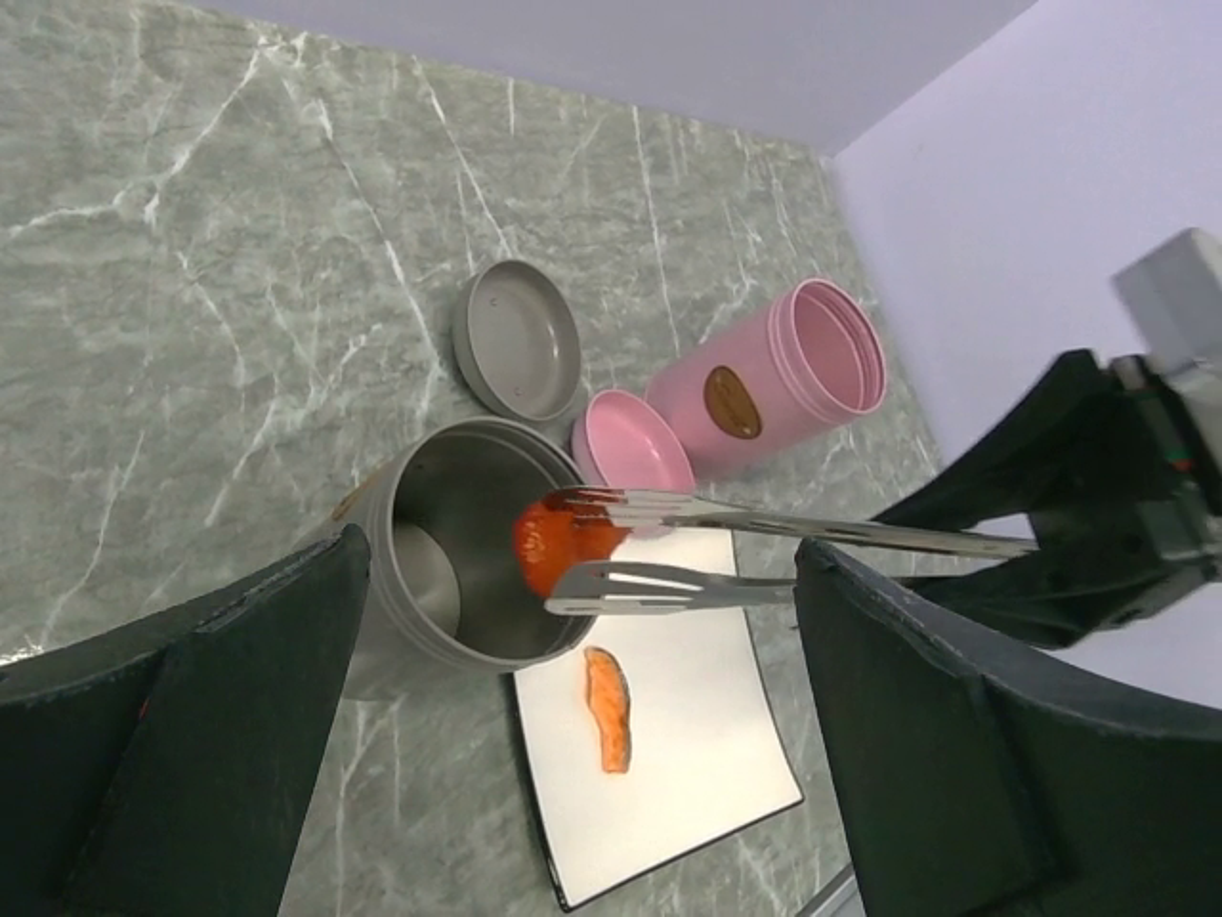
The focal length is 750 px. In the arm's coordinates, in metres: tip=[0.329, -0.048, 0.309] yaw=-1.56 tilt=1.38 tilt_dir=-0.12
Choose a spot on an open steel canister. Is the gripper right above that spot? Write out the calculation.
Open steel canister: at (430, 574)
Going straight down, the gripper lands at: (245, 711)
Error right in the image ≈ 0.085 m
Error up in the image ≈ 0.087 m
Image right, in the arm's axes = (cos(yaw), sin(yaw)) = (cos(-1.56), sin(-1.56)) = (0.011, -1.000)
Image up, in the arm's axes = (-sin(yaw), cos(yaw)) = (1.000, 0.011)
Move = error right · image right + error up · image up = 0.085 · (0.011, -1.000) + 0.087 · (1.000, 0.011) = (0.088, -0.084) m
New position = tip + move = (0.329, -0.048) + (0.088, -0.084) = (0.417, -0.132) m
Length of the move = √(0.088² + (-0.084)²) = 0.122 m
Lined up (within 0.02 m)? 0.122 ≥ 0.02, so no
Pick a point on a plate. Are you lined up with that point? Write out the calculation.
Plate: at (707, 765)
Going straight down, the gripper lands at: (245, 711)
Error right in the image ≈ 0.300 m
Error up in the image ≈ -0.007 m
Image right, in the arm's axes = (cos(yaw), sin(yaw)) = (cos(-1.56), sin(-1.56)) = (0.011, -1.000)
Image up, in the arm's axes = (-sin(yaw), cos(yaw)) = (1.000, 0.011)
Move = error right · image right + error up · image up = 0.300 · (0.011, -1.000) + (-0.007) · (1.000, 0.011) = (-0.004, -0.300) m
New position = tip + move = (0.329, -0.048) + (-0.004, -0.300) = (0.325, -0.348) m
Length of the move = √((-0.004)² + (-0.300)²) = 0.300 m
Lined up (within 0.02 m)? 0.300 ≥ 0.02, so no
